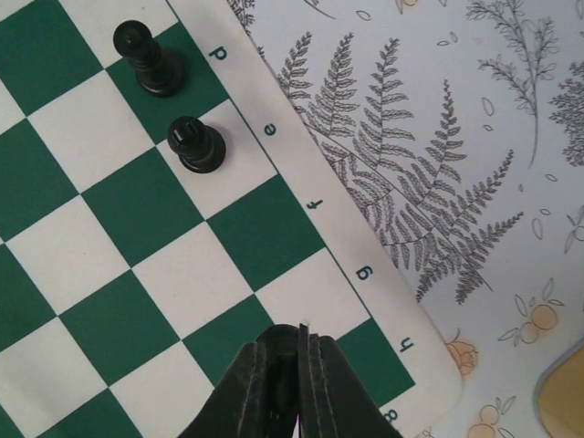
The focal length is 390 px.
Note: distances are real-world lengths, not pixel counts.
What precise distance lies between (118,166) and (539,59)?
189 mm

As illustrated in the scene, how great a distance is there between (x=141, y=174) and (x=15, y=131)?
0.054 m

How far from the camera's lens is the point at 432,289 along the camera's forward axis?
0.576 feet

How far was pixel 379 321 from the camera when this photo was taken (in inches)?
6.79

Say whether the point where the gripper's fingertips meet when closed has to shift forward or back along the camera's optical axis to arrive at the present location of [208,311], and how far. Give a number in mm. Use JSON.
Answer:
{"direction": "forward", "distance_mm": 70}

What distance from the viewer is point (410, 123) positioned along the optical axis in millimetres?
172

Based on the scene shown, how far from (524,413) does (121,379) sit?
183mm

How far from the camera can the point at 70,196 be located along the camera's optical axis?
0.518ft

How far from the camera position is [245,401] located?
0.064 m

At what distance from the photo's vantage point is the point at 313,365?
0.077m

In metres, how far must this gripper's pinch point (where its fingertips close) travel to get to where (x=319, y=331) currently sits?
0.078

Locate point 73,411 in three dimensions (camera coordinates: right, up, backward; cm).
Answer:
(-9.3, -8.2, -16.1)

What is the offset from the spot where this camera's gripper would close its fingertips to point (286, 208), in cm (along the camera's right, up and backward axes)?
(-0.2, 3.9, -7.2)

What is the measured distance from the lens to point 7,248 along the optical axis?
15.6 centimetres

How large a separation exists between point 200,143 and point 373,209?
82 millimetres

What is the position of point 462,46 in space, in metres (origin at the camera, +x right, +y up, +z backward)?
(0.074, 0.075, -0.172)

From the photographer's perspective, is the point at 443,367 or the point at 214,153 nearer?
the point at 214,153

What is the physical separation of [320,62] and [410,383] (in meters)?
0.146

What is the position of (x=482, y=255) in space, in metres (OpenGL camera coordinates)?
(0.085, -0.017, -0.177)

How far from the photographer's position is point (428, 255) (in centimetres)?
17.5

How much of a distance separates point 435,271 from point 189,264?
0.354 feet

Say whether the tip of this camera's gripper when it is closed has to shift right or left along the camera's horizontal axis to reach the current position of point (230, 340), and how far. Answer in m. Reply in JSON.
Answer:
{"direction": "left", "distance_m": 0.026}

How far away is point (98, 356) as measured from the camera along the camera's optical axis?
0.161 metres
